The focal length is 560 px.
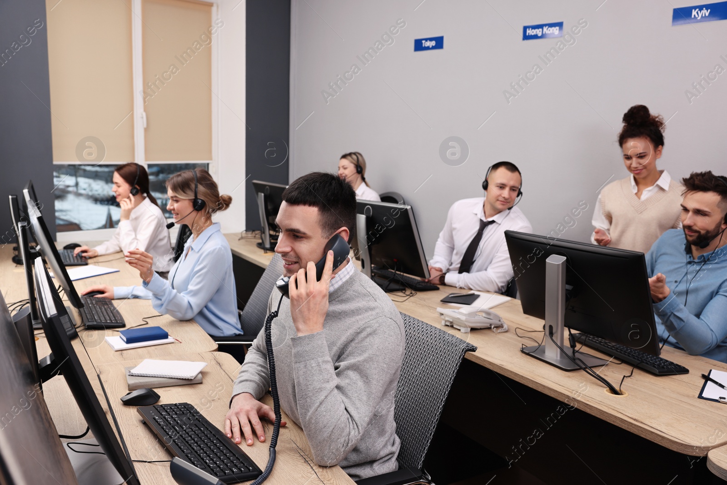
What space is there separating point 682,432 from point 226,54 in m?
5.14

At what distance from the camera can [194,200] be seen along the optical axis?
8.31ft

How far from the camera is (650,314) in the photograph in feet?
5.73

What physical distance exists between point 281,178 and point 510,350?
417 cm

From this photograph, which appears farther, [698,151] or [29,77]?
[29,77]

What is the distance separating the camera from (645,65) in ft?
10.3

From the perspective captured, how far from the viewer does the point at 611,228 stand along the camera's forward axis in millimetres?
3143

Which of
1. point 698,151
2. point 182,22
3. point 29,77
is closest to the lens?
point 698,151

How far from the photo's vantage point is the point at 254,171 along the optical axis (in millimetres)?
5621

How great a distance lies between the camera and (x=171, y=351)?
198 centimetres

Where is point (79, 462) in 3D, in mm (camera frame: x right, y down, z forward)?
(-606, 470, 1200)

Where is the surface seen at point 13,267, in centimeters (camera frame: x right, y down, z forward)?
(-209, 15, 335)

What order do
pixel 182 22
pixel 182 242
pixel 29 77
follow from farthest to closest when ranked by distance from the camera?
pixel 182 22 > pixel 29 77 > pixel 182 242

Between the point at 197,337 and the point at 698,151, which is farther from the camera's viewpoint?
the point at 698,151

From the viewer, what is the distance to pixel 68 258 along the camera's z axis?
3537mm

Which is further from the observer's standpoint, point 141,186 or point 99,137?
point 99,137

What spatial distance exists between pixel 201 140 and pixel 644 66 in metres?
3.98

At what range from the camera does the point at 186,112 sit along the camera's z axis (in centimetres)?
540

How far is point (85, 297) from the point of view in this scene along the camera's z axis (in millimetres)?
2561

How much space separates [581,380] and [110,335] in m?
1.72

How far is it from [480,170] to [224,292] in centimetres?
231

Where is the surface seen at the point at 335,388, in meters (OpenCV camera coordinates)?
(-0.06, 0.32, 1.23)

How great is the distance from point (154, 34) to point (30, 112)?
1337 mm
